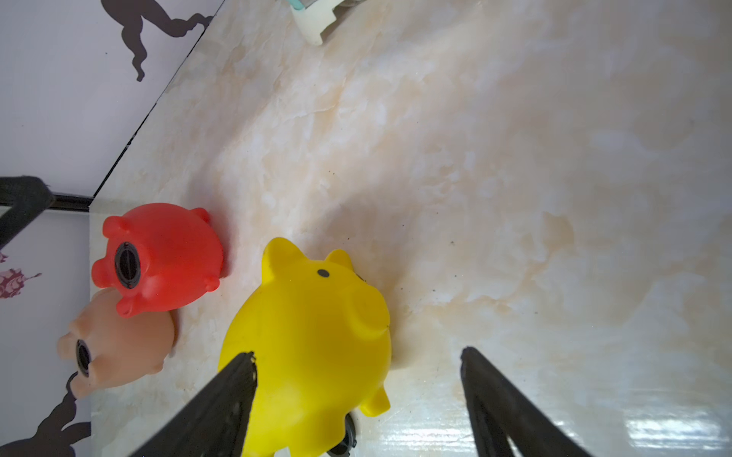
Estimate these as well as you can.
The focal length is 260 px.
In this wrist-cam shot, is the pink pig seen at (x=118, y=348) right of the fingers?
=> no
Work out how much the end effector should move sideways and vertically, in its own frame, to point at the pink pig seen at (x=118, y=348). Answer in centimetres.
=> left: 28.7 centimetres, down: 17.8 centimetres
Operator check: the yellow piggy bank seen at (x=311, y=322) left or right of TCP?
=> left
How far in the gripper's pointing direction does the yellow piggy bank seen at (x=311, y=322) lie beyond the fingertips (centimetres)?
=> ~3.6 centimetres
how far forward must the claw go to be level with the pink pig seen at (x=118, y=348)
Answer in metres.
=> ~0.146 metres
